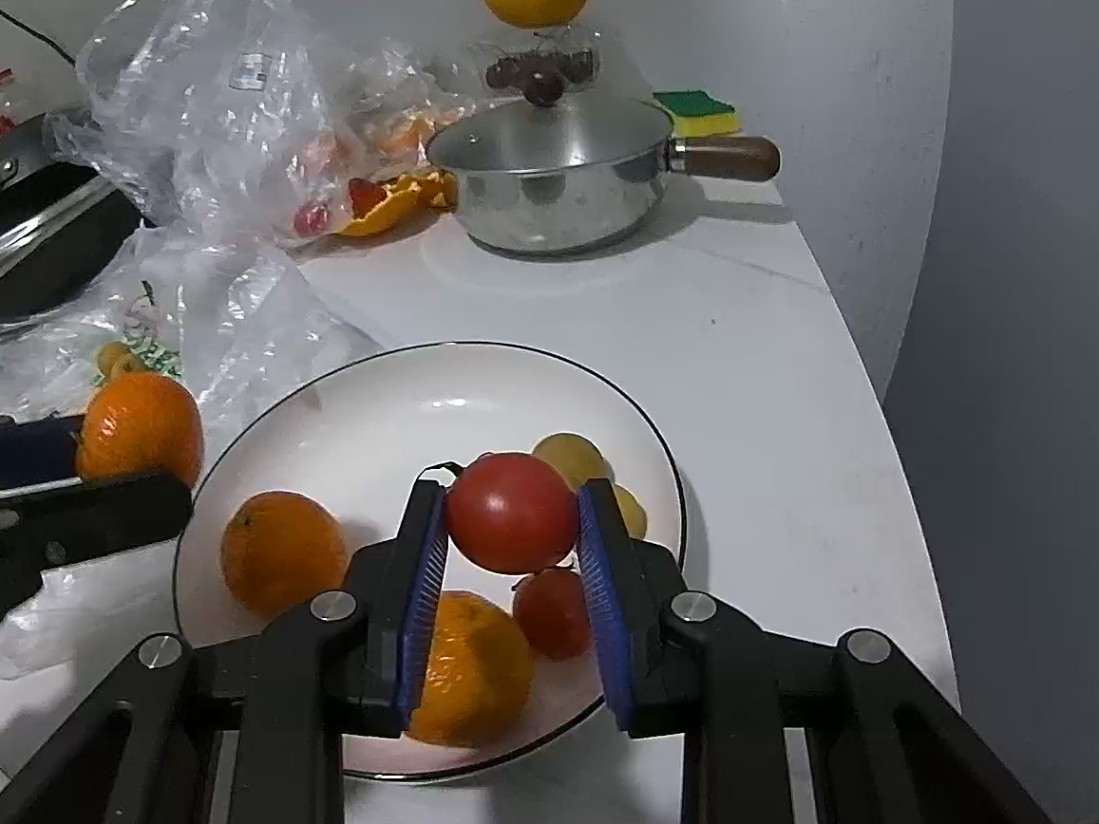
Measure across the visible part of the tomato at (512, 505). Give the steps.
Real size ≈ 2.5 cm
Endpoints: (512, 453), (512, 573)
Size in the image = 573 − 453 = 120 px
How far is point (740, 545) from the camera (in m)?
0.19
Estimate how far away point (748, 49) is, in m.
0.53
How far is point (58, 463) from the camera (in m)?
0.13
